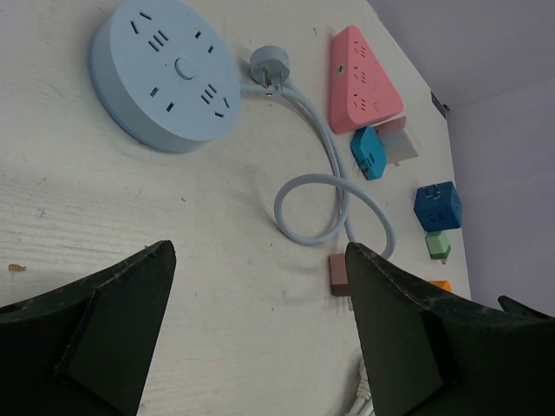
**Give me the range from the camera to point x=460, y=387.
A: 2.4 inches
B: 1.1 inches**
A

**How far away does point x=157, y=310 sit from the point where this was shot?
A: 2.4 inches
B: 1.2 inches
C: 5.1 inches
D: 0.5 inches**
C

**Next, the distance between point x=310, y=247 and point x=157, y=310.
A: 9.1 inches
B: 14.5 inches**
A

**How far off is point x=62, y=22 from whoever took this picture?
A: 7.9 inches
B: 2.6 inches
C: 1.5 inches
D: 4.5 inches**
A

